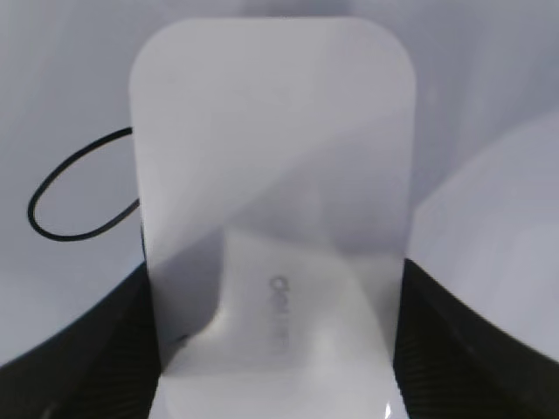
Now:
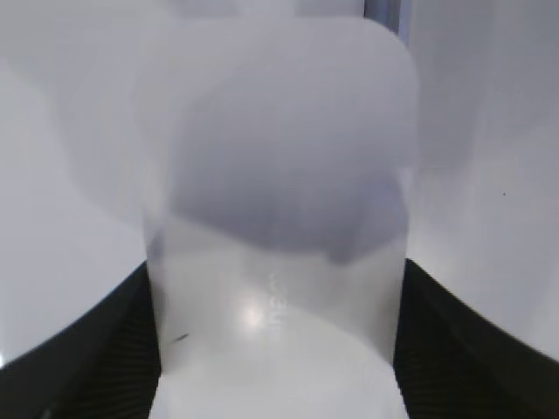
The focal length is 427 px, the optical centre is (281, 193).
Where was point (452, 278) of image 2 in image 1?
out of view
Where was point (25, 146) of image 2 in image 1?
[498, 203]
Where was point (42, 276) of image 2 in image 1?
hidden
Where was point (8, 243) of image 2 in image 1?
hidden
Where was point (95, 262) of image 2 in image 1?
hidden
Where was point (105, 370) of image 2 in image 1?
on the gripper
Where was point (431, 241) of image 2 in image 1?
out of view
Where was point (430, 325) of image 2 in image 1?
on the gripper
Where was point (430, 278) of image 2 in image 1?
on the gripper
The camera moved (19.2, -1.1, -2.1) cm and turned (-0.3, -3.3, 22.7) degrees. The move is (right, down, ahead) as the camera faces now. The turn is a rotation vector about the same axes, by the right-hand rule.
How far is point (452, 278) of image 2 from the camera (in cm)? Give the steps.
Match in image 1: out of view, so can't triangulate
Depth by eye ≈ 23.0 cm
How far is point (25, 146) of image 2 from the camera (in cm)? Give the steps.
Match in image 1: (498, 203)
Lens distortion: small
Corrected for the turn = (498, 203) rotated by (0.3, 3.3, -22.7) degrees = (515, 109)
Parallax in x = 515 − 25 = 490 px
Pixels from centre = 515 − 281 = 234 px
Depth = (focal length × move right − pixels from centre × move ahead) ÷ parallax = (427 × 19.2 − 234 × (-2.1)) ÷ 490 = (8198.4 − (-491.4)) ÷ 490 = 8689.8 ÷ 490 = 17.7 cm
